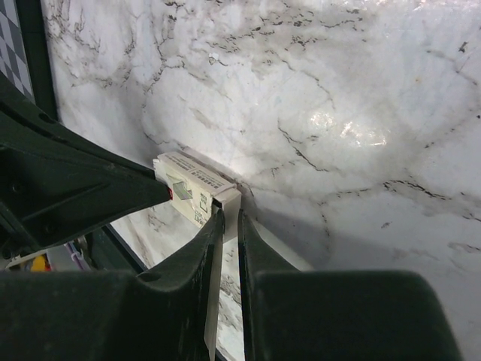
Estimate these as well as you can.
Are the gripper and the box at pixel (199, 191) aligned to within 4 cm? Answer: Yes
